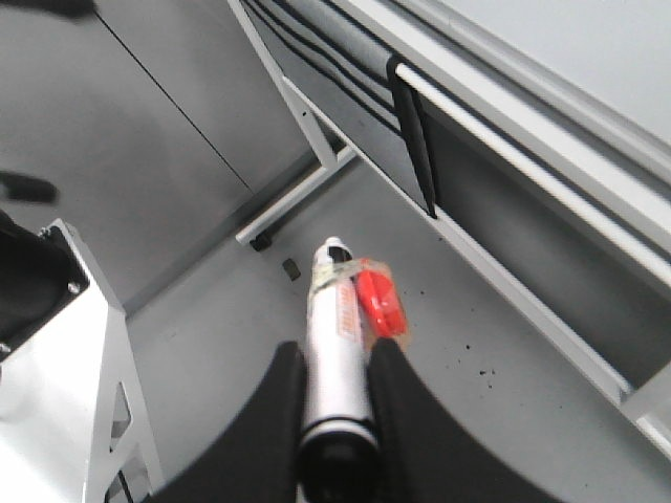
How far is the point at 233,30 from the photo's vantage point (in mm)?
858

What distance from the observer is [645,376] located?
0.467 m

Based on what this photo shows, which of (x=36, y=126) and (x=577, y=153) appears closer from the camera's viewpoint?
(x=577, y=153)

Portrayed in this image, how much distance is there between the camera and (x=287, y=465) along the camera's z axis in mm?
70

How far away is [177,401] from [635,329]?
3.268ft

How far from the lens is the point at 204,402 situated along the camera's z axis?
1134 mm

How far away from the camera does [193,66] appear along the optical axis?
86.9 centimetres

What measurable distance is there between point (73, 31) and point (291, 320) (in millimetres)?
687

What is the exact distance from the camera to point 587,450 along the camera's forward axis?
0.867m

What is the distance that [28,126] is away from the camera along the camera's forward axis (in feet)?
2.660

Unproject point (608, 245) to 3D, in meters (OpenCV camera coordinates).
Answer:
(0.183, 0.004, 0.352)

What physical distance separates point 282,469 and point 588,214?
0.322m

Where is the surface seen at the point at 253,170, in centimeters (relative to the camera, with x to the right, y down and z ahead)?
(-18.8, -15.2, 111.3)

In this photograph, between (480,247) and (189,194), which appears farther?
(189,194)

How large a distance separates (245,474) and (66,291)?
0.402 meters

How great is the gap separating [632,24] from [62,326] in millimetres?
418

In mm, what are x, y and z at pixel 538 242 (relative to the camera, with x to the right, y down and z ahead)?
(180, 2, 467)

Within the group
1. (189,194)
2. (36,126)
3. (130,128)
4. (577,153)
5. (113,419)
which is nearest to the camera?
(577,153)

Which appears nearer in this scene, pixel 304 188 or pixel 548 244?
pixel 548 244

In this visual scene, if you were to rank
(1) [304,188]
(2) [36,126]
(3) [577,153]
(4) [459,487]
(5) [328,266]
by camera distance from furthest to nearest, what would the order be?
(1) [304,188]
(2) [36,126]
(3) [577,153]
(5) [328,266]
(4) [459,487]

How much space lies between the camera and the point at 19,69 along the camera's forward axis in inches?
29.47

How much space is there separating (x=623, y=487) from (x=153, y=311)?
3.412 ft

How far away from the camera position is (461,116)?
0.400 m
